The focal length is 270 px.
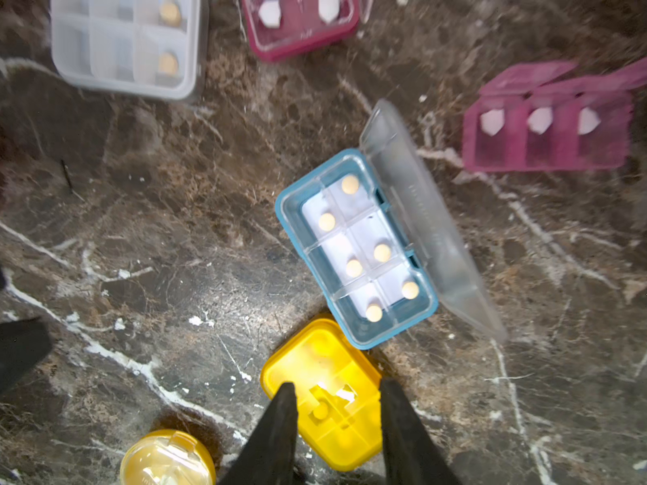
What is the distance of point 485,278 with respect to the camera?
0.186 meters

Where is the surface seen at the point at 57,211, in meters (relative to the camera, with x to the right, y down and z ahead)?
(-0.200, -0.022, 0.217)

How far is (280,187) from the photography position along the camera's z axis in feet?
0.640

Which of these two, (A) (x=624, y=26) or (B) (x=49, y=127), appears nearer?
(A) (x=624, y=26)

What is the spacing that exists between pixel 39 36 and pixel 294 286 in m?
0.240

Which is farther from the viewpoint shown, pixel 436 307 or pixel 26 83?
pixel 26 83

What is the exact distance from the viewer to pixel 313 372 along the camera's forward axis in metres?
0.190

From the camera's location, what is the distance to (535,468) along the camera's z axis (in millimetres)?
201

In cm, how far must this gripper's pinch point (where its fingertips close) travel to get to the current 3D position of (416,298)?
10.7

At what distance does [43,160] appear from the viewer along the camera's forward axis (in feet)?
0.695

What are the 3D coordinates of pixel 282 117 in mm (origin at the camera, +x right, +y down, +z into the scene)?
(-27, -80, 187)

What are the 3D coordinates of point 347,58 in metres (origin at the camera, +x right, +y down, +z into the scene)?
(0.017, -0.112, 0.175)

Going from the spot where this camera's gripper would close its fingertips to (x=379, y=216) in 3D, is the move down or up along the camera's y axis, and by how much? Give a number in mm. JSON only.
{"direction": "up", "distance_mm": 67}

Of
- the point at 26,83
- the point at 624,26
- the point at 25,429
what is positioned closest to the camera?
the point at 624,26

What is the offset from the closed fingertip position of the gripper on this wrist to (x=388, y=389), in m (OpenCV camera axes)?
(0.015, -0.006, -0.009)

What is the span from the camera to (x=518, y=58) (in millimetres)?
162

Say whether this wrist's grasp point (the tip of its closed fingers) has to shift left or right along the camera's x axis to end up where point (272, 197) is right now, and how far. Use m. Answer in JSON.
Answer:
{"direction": "left", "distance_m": 0.042}

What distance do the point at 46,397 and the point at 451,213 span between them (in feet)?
1.174

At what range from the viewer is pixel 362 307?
0.193m

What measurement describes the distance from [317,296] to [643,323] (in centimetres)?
22.9

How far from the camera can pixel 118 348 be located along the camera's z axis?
0.229 m

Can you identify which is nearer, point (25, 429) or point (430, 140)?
point (430, 140)

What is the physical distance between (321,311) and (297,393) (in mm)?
55

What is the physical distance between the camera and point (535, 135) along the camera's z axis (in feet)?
0.537

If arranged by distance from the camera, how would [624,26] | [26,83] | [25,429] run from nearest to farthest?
1. [624,26]
2. [26,83]
3. [25,429]

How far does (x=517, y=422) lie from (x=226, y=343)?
22.9 centimetres

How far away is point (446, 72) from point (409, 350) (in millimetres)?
180
